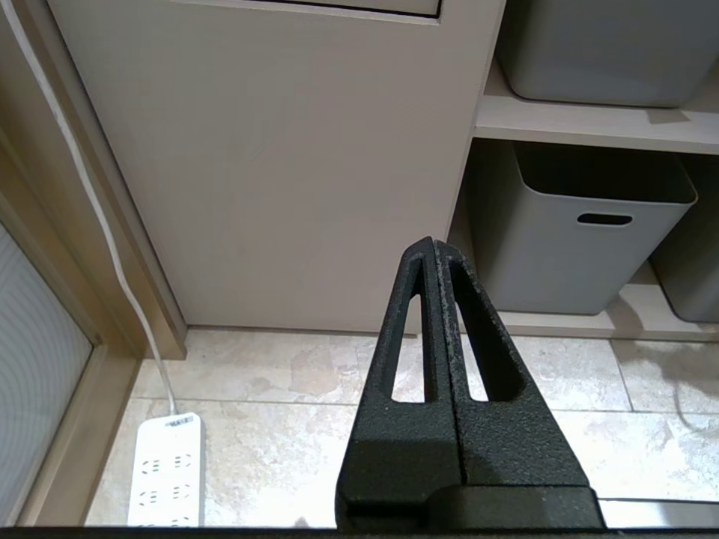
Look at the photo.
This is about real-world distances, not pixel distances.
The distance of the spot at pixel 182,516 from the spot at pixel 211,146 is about 50.6 cm.
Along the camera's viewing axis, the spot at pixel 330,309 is 84.1 cm out.
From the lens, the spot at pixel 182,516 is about 69.3 cm away.
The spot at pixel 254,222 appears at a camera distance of 67.6 cm.
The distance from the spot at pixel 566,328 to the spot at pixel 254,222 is 59.2 cm.
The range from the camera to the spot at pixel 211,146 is 57.5 cm.
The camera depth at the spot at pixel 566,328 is 89.0 cm.
